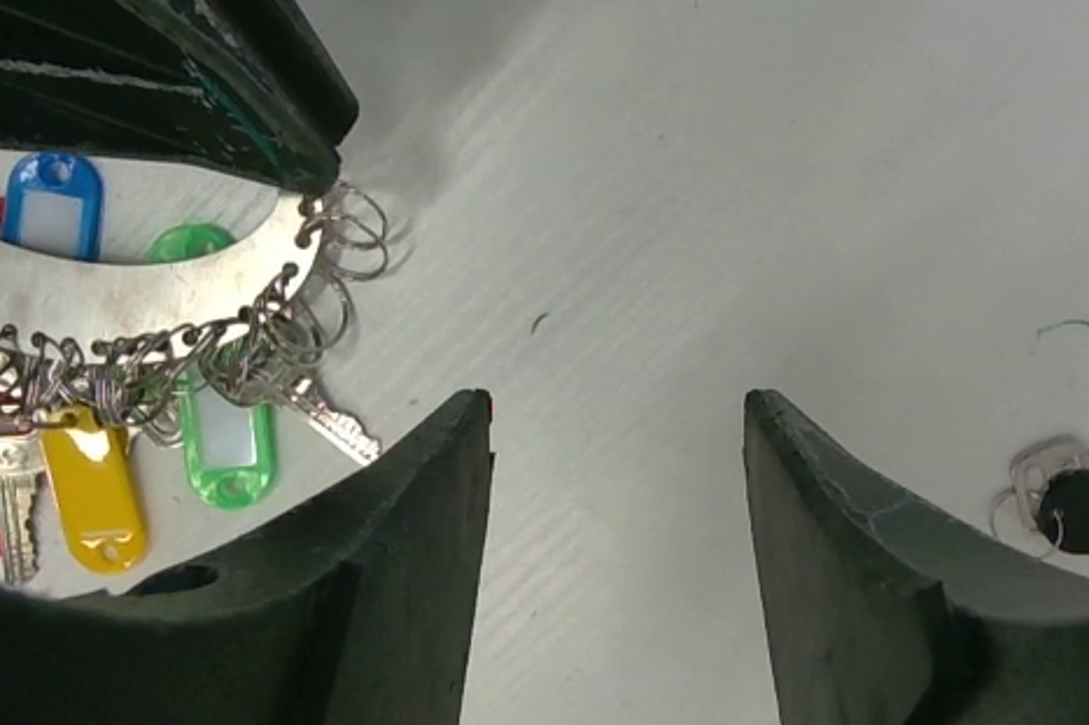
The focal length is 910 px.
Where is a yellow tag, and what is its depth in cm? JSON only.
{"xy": [94, 488], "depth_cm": 24.2}
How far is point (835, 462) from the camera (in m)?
0.109
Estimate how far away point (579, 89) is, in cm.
23.0
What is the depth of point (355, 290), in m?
0.237
